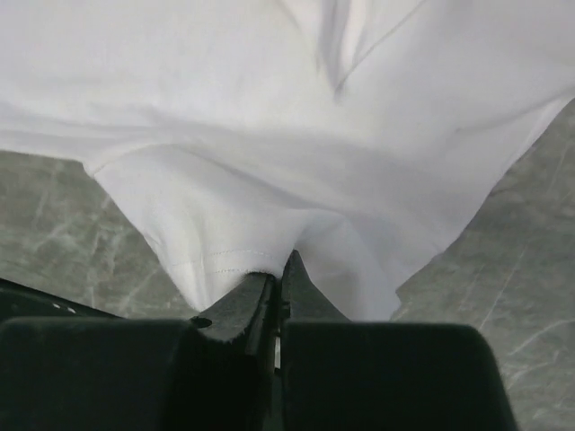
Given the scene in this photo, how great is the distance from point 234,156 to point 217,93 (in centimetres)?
3.8

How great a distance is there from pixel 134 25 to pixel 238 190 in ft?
0.366

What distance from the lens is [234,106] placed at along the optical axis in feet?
0.700

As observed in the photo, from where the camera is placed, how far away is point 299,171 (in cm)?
22.2

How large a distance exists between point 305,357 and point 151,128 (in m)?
0.215

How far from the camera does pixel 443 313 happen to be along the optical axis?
26.1 cm

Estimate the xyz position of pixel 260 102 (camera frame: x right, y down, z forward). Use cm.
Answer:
(-2.1, -6.7, 21.3)

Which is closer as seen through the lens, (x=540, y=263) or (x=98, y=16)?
(x=98, y=16)

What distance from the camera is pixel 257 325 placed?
0.247 ft

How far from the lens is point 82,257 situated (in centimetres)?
24.9

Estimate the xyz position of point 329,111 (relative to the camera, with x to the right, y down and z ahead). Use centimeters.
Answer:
(2.1, -6.2, 21.4)

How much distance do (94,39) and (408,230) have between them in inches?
8.84

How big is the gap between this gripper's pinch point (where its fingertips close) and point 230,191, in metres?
0.071

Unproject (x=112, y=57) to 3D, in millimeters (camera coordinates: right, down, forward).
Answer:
(-107, -92, 206)

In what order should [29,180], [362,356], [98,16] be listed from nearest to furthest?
[362,356], [98,16], [29,180]

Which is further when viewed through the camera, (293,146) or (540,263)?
(540,263)

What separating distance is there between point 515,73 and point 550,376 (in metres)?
0.237

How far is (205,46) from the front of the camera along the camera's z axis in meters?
0.203

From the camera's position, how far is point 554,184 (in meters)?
0.228

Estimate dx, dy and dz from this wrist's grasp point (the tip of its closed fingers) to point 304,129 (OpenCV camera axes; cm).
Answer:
(1.1, -7.0, 6.8)

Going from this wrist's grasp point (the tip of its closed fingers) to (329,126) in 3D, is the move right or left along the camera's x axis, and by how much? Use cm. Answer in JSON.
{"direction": "right", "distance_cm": 2.6}

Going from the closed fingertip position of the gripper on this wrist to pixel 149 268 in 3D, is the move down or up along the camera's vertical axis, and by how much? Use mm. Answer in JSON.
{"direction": "down", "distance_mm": 20}

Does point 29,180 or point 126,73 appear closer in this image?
point 126,73

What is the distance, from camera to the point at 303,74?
0.683 feet

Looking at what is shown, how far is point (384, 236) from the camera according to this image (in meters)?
0.235

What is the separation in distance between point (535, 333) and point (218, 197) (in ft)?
0.842

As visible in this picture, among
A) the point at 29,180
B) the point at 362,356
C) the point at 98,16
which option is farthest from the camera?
the point at 29,180
